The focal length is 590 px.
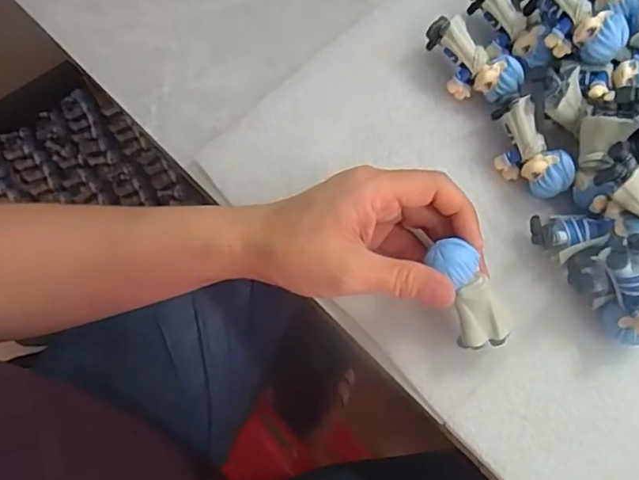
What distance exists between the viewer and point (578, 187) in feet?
1.076

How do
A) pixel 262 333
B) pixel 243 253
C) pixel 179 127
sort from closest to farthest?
pixel 243 253
pixel 179 127
pixel 262 333

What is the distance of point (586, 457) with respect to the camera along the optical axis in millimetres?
306

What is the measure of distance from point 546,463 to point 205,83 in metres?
0.297

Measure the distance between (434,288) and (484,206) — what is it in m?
0.084

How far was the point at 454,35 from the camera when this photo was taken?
343mm

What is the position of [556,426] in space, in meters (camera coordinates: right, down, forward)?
(0.128, 0.100, 0.312)

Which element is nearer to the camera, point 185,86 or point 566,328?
point 566,328

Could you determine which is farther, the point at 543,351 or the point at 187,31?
the point at 187,31

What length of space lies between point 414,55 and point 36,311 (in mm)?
267

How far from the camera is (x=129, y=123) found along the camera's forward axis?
1155 mm

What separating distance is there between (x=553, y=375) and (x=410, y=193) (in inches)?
5.25

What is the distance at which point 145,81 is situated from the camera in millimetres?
380

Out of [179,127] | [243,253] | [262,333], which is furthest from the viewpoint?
[262,333]

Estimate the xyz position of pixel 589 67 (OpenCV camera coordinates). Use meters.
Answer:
(0.153, -0.098, 0.328)

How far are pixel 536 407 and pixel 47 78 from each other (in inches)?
45.18

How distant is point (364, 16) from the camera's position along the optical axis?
380 millimetres

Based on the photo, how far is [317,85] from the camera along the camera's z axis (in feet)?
1.191

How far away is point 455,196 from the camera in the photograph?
289 mm

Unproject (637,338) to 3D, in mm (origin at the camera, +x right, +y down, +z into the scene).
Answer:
(168, 52, 303)

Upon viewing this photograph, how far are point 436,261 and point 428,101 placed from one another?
0.402 ft

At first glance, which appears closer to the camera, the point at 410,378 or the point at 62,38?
the point at 410,378

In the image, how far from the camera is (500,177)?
13.63 inches
